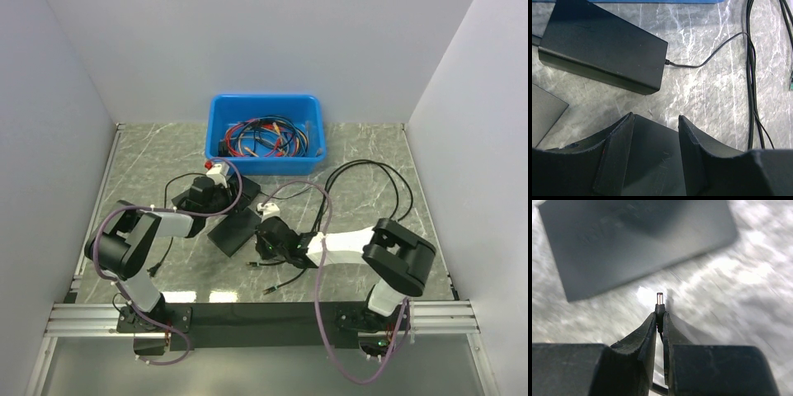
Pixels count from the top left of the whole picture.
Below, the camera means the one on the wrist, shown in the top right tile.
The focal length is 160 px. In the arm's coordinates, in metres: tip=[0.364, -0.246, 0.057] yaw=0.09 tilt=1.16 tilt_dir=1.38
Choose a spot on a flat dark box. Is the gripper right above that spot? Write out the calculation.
Flat dark box: at (650, 163)
Going straight down, the gripper lands at: (644, 119)
Gap right in the image ≈ 0.007 m
Gap up in the image ≈ -0.045 m
Image right, in the arm's axes = (cos(yaw), sin(yaw)) = (cos(0.09), sin(0.09)) = (0.996, 0.090)
Image up, in the arm's axes = (-sin(yaw), cos(yaw)) = (-0.090, 0.996)
Move = gap right * image right + gap up * image up = 0.007 * (0.996, 0.090) + (-0.045) * (-0.090, 0.996) = (0.011, -0.044) m
Target = tip + move = (0.364, -0.246) + (0.011, -0.044) = (0.375, -0.290) m
Length of the move = sqrt(0.011^2 + (-0.044)^2) = 0.045 m
Lined up (within 0.02 m)? 0.045 >= 0.02, so no
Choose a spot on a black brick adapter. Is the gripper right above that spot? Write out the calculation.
Black brick adapter: at (601, 53)
Going straight down, the gripper lands at: (644, 119)
Gap right in the image ≈ -0.053 m
Gap up in the image ≈ 0.052 m
Image right, in the arm's axes = (cos(yaw), sin(yaw)) = (cos(0.09), sin(0.09)) = (0.996, 0.090)
Image up, in the arm's axes = (-sin(yaw), cos(yaw)) = (-0.090, 0.996)
Move = gap right * image right + gap up * image up = -0.053 * (0.996, 0.090) + 0.052 * (-0.090, 0.996) = (-0.057, 0.047) m
Target = tip + move = (0.364, -0.246) + (-0.057, 0.047) = (0.307, -0.199) m
Length of the move = sqrt((-0.057)^2 + 0.047^2) = 0.074 m
Lined up (within 0.02 m)? 0.074 >= 0.02, so no
